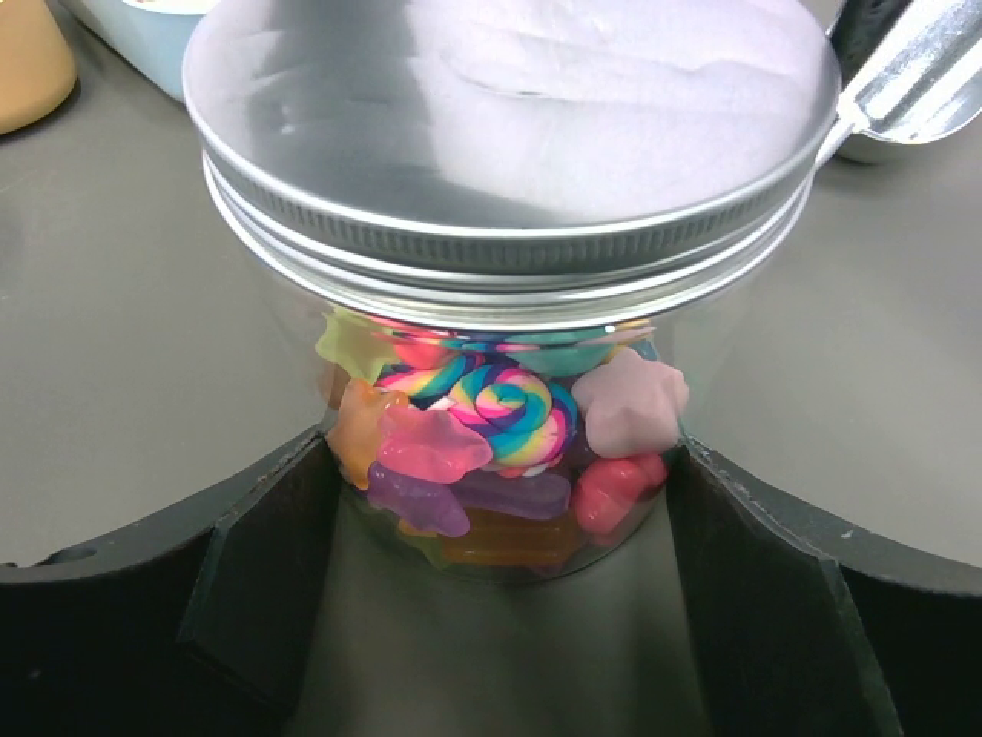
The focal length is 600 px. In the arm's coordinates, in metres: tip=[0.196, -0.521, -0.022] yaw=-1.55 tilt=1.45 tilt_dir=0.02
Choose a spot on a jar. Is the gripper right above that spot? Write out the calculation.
Jar: pixel (499, 238)
Where the gripper would land: (502, 446)
Gap right in the image ≈ 0.002 m
Gap up in the image ≈ -0.020 m (measured parallel to the ground, though from here the point appears above the landing spot)
Image right, in the arm's axes = (cos(yaw), sin(yaw)) = (cos(-1.55), sin(-1.55)) = (0.021, -1.000)
Image up, in the arm's axes = (-sin(yaw), cos(yaw)) = (1.000, 0.021)
Move = gap right * image right + gap up * image up = 0.002 * (0.021, -1.000) + (-0.020) * (1.000, 0.021) = (-0.020, -0.002) m
New position = tip + move = (0.196, -0.521) + (-0.020, -0.002) = (0.176, -0.523) m
Distance to move = sqrt((-0.020)^2 + (-0.002)^2) = 0.02010 m
Lined up (within 0.02 m)? 0.02010 >= 0.02, so no
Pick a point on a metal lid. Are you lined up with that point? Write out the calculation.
Metal lid: pixel (510, 165)
Where the gripper would land: (502, 446)
Gap right in the image ≈ 0.003 m
Gap up in the image ≈ -0.009 m (measured parallel to the ground, though from here the point appears above the landing spot)
Image right, in the arm's axes = (cos(yaw), sin(yaw)) = (cos(-1.55), sin(-1.55)) = (0.021, -1.000)
Image up, in the arm's axes = (-sin(yaw), cos(yaw)) = (1.000, 0.021)
Move = gap right * image right + gap up * image up = 0.003 * (0.021, -1.000) + (-0.009) * (1.000, 0.021) = (-0.009, -0.003) m
New position = tip + move = (0.196, -0.521) + (-0.009, -0.003) = (0.187, -0.524) m
Distance to move = sqrt((-0.009)^2 + (-0.003)^2) = 0.009 m
Lined up (within 0.02 m)? 0.009 < 0.02, so yes
